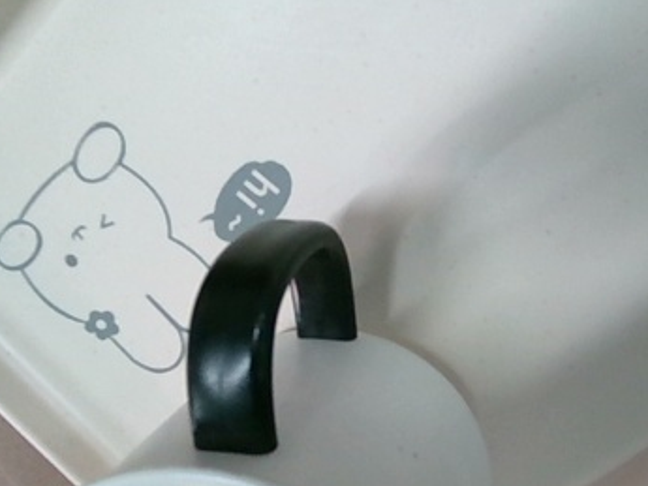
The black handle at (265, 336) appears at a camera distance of 134 mm.
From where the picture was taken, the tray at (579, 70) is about 171 mm away.
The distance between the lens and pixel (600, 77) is 170 mm.
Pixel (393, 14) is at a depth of 181 mm.
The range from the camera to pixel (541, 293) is 186 mm.
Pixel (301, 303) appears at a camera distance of 189 mm.
